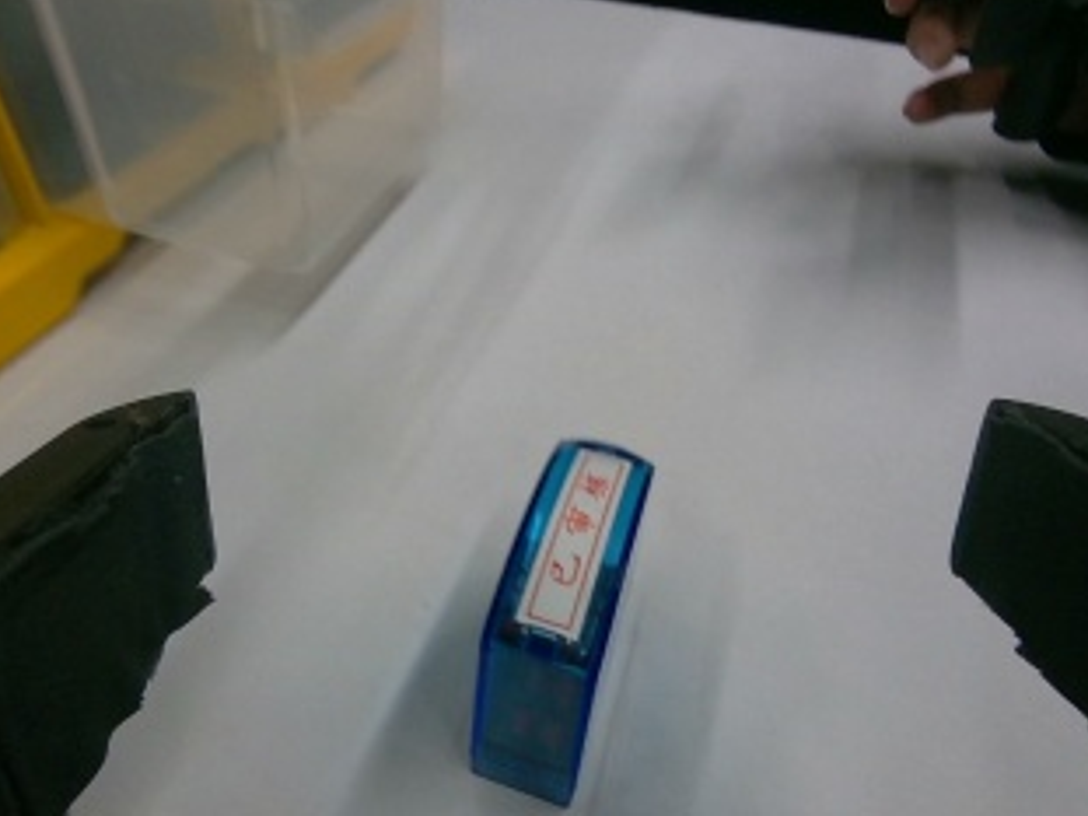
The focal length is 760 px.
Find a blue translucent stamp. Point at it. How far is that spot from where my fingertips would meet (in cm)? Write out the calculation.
Where the fingertips would meet: pixel (575, 447), depth ~ 11.4 cm
Blue translucent stamp: pixel (550, 621), depth ~ 11.8 cm
Ahead = object depth - fingertip depth = 11.8 - 11.4 = 0.4 cm
Right of the fingertips ~ -0.3 cm
Down from the fingertips ~ 2.7 cm
Total distance = sqrt(ahead**2 + right**2 + down**2) = sqrt(0.4**2 + (-0.3)**2 + 2.7**2) = 2.7 cm
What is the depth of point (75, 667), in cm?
6.7
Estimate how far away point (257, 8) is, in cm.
17.5
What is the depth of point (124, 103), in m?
0.208
